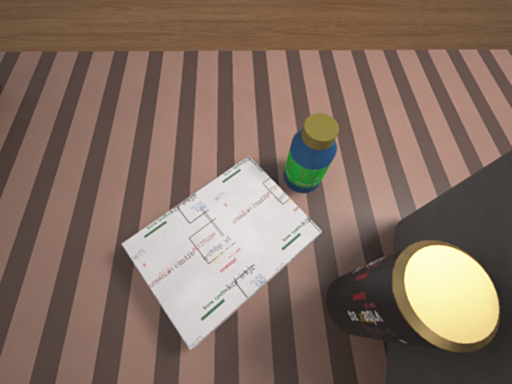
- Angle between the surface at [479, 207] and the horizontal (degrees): 90 deg
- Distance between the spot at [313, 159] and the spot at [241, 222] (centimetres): 8.7 cm
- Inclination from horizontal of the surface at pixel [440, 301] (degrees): 0 deg
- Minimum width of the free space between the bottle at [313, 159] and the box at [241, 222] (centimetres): 2.1 cm
